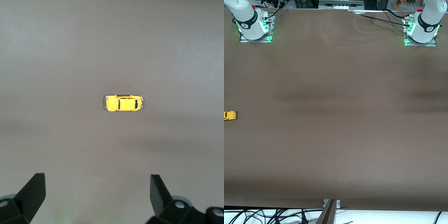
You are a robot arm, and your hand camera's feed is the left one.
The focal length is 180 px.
### For my lab report, what is the width of the tiny yellow beetle car near (123, 102)? [centimetres] Format: JSON
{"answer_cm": 4.3}

### Report the longest visible dimension of the tiny yellow beetle car near (123, 102). [centimetres] Format: JSON
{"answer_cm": 11.0}

### From where this photo was taken, how far away is the tiny yellow beetle car near (123, 102)? [centimetres] Format: JSON
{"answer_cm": 51.2}

